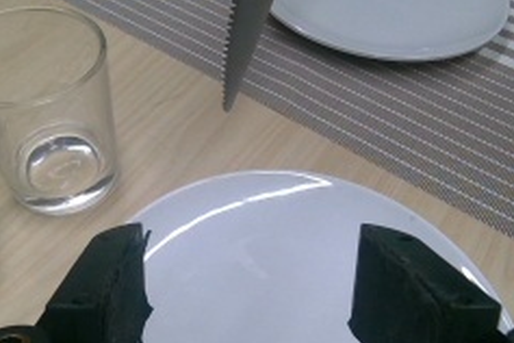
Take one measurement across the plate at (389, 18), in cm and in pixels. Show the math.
Physical span ≈ 17.2 cm
Edges: (278, 19), (506, 19)
Apparent span = 506 - 278 = 228 px
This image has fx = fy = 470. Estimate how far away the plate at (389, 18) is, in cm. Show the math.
Depth = focal length * physical span / apparent span = 470 * 17.2 / 228 = 35.5 cm
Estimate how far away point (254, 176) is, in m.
0.254
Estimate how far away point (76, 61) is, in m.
0.247
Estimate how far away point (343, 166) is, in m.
0.291
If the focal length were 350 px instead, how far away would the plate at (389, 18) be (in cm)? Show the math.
Depth = focal length * physical span / apparent span = 350 * 17.2 / 228 = 26.4 cm
